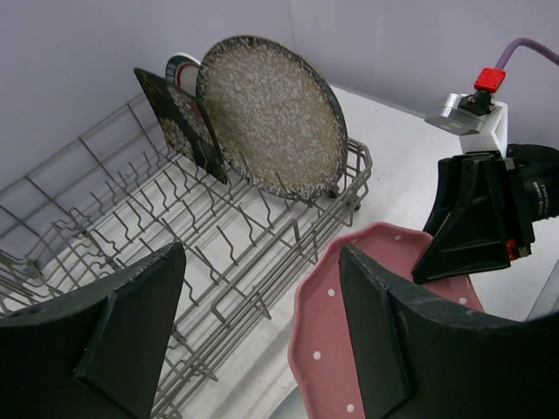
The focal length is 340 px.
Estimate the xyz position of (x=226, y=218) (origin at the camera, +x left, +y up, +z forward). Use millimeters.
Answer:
(87, -11, 643)

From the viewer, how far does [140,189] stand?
69.6cm

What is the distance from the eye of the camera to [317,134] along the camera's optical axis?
497mm

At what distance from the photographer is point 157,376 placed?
118 mm

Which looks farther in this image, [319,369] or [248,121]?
[248,121]

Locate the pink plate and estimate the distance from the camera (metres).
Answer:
[323, 332], 0.292 metres

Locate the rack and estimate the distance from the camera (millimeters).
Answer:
[219,236], 625 millimeters

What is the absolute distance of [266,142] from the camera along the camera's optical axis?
56.7 centimetres

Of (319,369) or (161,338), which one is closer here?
(161,338)

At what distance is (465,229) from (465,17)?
0.480 m

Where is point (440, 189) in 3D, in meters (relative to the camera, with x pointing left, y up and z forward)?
(-0.167, 0.023, 0.341)

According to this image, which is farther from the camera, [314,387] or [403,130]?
[403,130]

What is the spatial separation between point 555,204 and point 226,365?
17.47 inches

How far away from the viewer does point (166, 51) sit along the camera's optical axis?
25.89 inches

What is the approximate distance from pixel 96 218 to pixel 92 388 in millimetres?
692

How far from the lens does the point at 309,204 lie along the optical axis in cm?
60.2

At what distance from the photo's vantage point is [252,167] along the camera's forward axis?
2.052ft

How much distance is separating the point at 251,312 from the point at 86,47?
50.7 cm

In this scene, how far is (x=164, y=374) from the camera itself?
0.500 meters
